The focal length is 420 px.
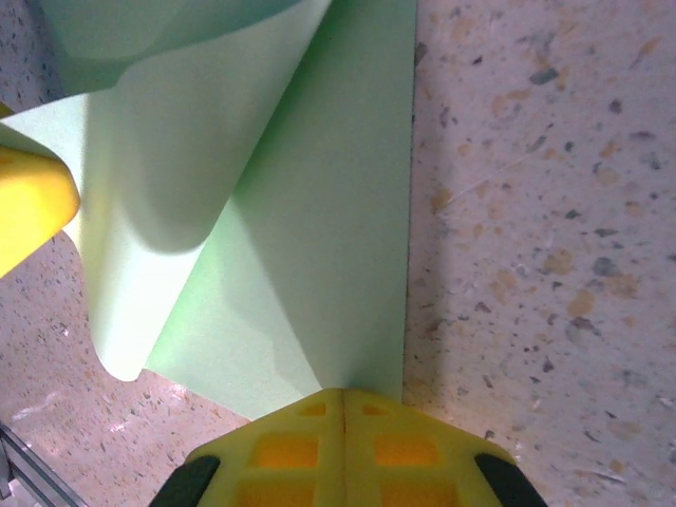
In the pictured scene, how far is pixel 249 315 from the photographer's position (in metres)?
0.100

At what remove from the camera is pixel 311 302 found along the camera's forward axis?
0.089 metres

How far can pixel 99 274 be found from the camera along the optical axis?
11.2 cm

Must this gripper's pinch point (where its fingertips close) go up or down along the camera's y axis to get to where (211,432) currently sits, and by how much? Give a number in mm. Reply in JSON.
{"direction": "down", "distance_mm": 21}

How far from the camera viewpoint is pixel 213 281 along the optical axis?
0.103m

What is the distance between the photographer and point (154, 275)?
10.6 cm

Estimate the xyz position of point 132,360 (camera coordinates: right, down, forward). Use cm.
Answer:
(-6.5, 3.2, 12.8)

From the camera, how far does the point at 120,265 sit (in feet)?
0.349

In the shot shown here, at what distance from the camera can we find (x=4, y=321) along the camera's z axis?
21.1cm

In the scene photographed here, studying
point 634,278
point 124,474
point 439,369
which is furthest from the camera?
point 124,474

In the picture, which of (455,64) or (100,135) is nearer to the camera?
(455,64)

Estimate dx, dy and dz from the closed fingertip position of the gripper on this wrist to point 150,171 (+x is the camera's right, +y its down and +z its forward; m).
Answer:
(-0.044, -0.054, 0.000)

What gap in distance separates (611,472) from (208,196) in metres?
0.091

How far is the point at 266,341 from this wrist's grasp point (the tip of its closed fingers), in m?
0.025

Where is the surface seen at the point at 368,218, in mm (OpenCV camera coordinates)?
(5, -7, 76)

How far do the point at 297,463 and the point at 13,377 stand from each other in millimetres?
242

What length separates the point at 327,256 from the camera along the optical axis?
83 millimetres

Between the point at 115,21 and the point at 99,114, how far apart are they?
0.025 m

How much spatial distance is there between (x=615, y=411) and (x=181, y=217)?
92 mm

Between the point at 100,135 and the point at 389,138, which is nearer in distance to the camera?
the point at 389,138

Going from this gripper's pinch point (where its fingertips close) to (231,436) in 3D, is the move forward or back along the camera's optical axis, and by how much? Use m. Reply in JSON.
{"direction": "back", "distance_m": 0.023}

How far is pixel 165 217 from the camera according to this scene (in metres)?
0.096

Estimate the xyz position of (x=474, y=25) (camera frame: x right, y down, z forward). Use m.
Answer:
(0.019, -0.033, 0.058)

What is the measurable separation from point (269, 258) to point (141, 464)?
13.4 centimetres

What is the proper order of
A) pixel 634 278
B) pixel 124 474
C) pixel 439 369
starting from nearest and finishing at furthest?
1. pixel 634 278
2. pixel 439 369
3. pixel 124 474

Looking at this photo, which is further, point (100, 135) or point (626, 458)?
point (100, 135)
